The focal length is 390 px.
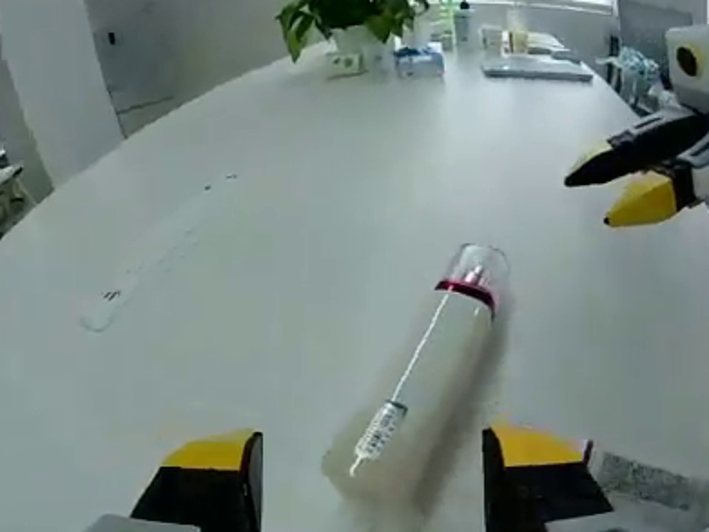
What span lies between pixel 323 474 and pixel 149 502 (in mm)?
132

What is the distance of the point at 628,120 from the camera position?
1.557 ft

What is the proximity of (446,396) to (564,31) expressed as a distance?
7.427 feet

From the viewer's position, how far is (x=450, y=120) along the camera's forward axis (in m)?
0.53

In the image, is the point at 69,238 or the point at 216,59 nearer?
the point at 69,238

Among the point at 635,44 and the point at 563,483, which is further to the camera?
the point at 635,44

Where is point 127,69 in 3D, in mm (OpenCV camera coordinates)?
(-1885, -1593, 2451)

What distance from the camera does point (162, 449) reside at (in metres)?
0.20

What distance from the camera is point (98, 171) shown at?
0.69 metres

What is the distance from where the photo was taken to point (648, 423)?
157mm

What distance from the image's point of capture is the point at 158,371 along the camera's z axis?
9.87 inches

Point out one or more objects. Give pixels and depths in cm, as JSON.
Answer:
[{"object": "flat sachet", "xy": [653, 485], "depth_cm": 10.9}, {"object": "long white bottle", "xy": [427, 371], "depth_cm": 17.7}, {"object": "white table", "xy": [223, 289], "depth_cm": 31.1}]

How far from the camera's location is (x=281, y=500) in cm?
17.2

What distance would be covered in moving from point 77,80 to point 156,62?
756 mm

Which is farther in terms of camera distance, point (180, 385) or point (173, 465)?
point (180, 385)

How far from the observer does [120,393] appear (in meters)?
0.24

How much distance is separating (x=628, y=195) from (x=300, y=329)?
23.2 centimetres

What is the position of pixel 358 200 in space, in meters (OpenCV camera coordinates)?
(0.004, -0.066, 0.386)
